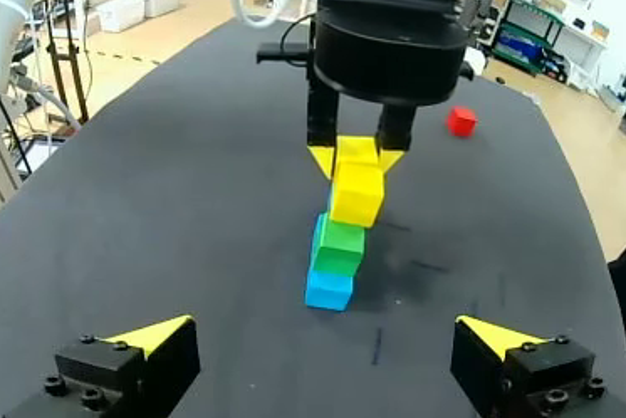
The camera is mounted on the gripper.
If the red cube near <459, 121> tows the green cube near <336, 242> behind it, which way is the pair heading in the image, left or right?
right

To widen the gap between the red cube near <459, 121> and the green cube near <336, 242> by nudging only the green cube near <336, 242>, which side of the green cube near <336, 242> do you touch, left or right, in the camera's view?
right

Moving straight at a fixed speed, which of the red cube near <459, 121> or the yellow cube near <358, 183> would take the camera more seconds to touch?
the red cube

